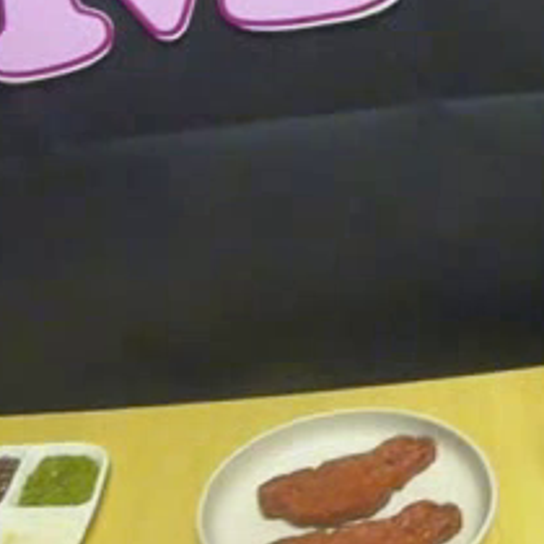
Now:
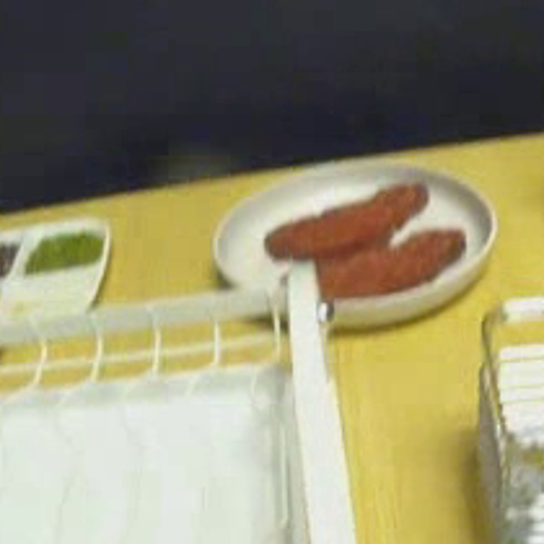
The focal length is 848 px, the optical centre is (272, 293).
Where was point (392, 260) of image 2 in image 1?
[382, 535]
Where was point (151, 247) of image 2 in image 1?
[144, 489]
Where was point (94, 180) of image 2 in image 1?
[105, 388]
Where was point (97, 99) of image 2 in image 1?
[109, 299]
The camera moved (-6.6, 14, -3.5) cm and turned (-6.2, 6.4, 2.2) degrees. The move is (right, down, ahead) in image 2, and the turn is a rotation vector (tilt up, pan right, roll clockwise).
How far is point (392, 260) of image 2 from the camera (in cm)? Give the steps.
In image 1: (382, 535)
Lens distortion: too large to triangulate
Estimated depth ≈ 55.2 cm
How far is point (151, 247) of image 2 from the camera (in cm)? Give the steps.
In image 1: (144, 489)
Lens distortion: too large to triangulate
Estimated depth ≈ 65.9 cm
